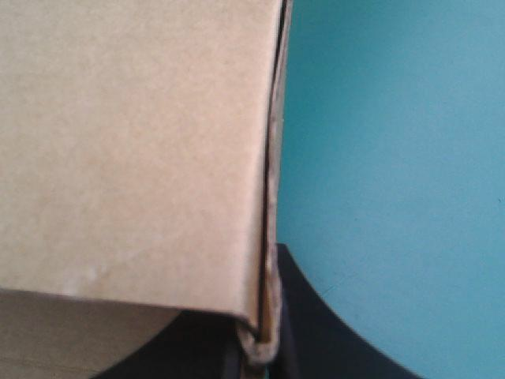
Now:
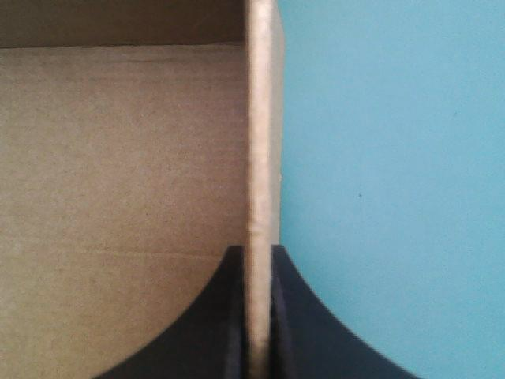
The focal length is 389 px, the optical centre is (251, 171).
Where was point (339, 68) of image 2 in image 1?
[477, 72]
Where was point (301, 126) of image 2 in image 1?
[433, 119]
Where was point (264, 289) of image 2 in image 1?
moved
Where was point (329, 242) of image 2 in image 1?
[457, 231]
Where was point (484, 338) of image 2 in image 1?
out of view
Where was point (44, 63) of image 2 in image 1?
out of view
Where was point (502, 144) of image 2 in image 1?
out of view
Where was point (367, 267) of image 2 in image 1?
[501, 263]
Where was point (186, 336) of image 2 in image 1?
on the gripper
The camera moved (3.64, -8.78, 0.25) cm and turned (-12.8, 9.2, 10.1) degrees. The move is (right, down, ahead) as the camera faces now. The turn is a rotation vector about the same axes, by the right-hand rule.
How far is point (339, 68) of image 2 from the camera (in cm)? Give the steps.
Same point in image 1: (477, 72)
Lens distortion: small
Without the rotation = (477, 72) rotated by (12.8, -9.2, -10.1) degrees = (389, -51)
Disparity in y = -51 - 68 = -119 px
Pixels from centre = -51 - 171 = -222 px
Depth = (focal length * move down - pixels from centre * move ahead) / disparity = (389 * (-8.78) - (-222) * 0.25) / (-119) = (-3415.42 - (-55.5)) / (-119) = -3359.92 / (-119) = 28.2 cm
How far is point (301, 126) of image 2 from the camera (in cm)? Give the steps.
Same point in image 1: (433, 119)
Lens distortion: small
Without the rotation = (433, 119) rotated by (12.8, -9.2, -10.1) degrees = (351, 6)
Disparity in y = 6 - 126 = -120 px
Pixels from centre = 6 - 171 = -165 px
Depth = (focal length * move down - pixels from centre * move ahead) / disparity = (389 * (-8.78) - (-165) * 0.25) / (-120) = (-3415.42 - (-41.25)) / (-120) = -3374.17 / (-120) = 28.1 cm
